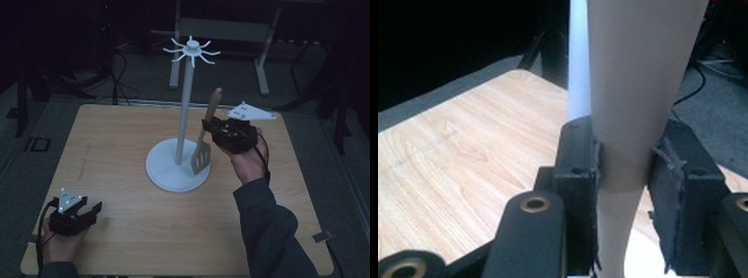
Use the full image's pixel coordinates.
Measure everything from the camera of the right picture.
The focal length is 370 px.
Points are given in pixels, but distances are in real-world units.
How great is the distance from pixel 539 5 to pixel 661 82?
147.2 centimetres

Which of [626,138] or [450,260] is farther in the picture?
[450,260]

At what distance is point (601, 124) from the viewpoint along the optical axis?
85 millimetres

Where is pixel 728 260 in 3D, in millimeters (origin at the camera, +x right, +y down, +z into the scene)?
(32, 24, 69)

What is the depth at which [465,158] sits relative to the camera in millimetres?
495

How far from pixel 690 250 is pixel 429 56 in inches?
60.90

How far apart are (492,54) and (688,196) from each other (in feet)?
5.573

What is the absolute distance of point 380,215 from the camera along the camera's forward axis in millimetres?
425

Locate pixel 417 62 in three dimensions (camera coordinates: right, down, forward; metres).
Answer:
(-0.568, -0.300, 1.457)

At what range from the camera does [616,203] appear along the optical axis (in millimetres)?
101

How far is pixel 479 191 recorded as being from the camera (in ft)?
1.466

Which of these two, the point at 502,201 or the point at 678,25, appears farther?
the point at 502,201

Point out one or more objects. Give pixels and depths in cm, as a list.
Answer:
- spatula handle (634, 57): 6.8 cm

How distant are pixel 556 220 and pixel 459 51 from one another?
1.602 metres

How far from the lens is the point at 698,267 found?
8.1cm

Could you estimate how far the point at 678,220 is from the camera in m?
0.077

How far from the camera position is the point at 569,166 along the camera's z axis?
7.8cm

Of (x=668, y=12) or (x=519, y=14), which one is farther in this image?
(x=519, y=14)
